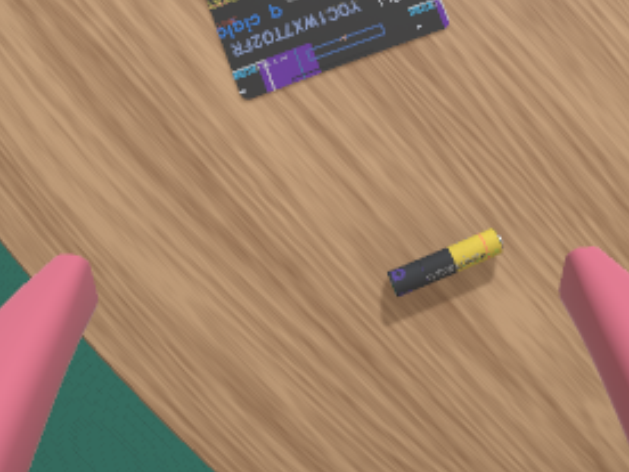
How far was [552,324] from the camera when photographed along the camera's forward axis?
26.1cm

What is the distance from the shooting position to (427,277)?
0.25 meters

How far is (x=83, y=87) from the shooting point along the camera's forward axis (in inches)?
9.99

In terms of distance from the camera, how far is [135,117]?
0.26 metres

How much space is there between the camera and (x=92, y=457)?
3.657ft

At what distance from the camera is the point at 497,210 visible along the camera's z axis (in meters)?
0.26

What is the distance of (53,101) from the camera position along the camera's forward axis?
0.26m

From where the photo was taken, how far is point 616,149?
9.95 inches

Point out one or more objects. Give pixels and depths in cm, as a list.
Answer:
- card (322, 1): 24.8 cm
- battery (445, 263): 24.8 cm
